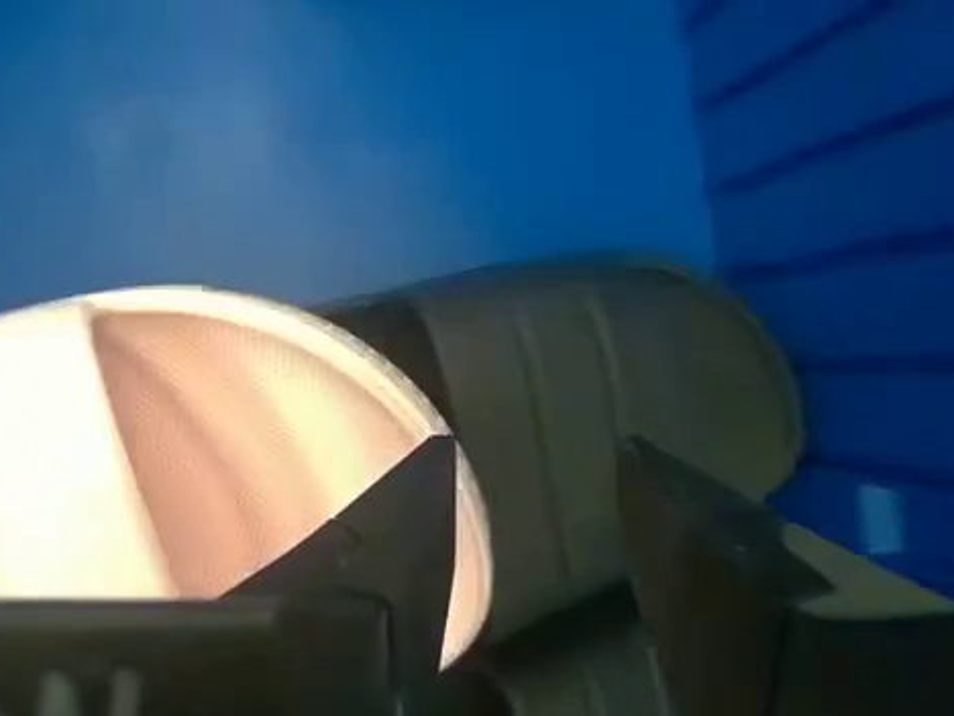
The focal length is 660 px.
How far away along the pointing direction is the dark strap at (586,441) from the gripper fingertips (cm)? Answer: Approx. 4.7 centimetres
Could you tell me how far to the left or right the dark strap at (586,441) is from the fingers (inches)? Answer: Right: 0.8 inches
